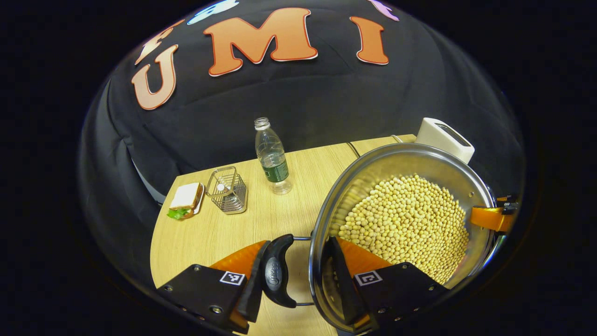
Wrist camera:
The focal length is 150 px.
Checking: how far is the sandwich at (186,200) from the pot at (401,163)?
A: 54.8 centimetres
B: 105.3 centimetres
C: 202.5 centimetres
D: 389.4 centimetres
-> A
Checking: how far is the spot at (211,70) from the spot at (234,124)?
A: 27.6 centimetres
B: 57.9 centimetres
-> A
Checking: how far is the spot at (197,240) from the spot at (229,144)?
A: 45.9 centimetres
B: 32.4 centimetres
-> A
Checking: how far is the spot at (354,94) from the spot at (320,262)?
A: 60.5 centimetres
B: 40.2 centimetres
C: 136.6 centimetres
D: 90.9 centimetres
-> A
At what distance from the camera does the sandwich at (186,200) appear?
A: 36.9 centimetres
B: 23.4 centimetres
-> A
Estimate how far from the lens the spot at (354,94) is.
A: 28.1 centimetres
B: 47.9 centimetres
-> B
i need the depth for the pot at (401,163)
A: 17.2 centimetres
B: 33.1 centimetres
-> A
